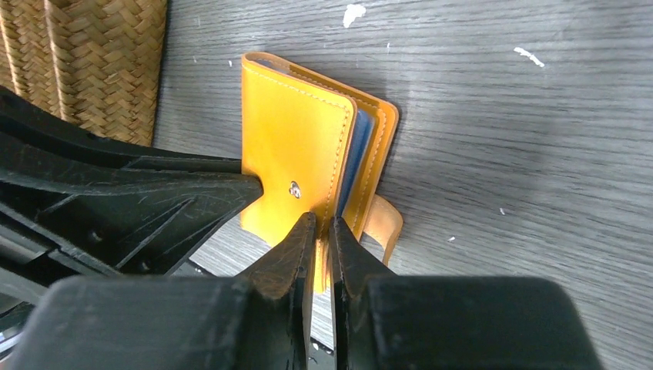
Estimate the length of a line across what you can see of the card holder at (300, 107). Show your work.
Actual size ~ 10.1 cm
Edge pixels: (321, 291), (322, 75)
Apparent size = sqrt((322 - 321)**2 + (291 - 75)**2) = 216 px
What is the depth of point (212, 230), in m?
0.181
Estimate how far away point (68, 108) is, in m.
0.199
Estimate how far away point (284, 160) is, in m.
0.154
